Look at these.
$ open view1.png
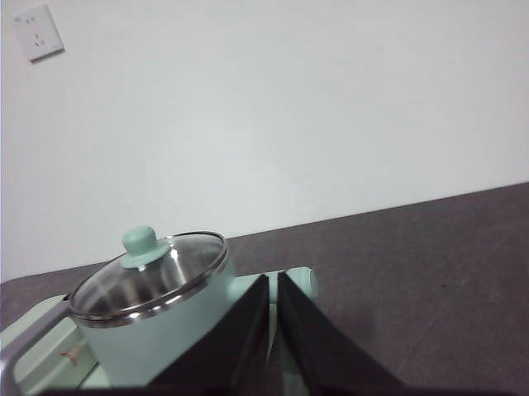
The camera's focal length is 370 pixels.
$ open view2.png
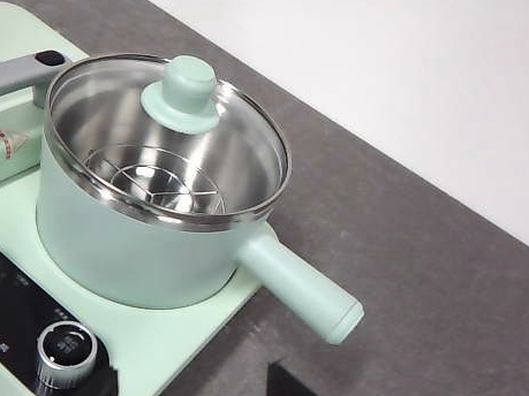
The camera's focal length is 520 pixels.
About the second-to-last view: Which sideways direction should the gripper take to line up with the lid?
Left.

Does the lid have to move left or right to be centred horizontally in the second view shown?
Right.

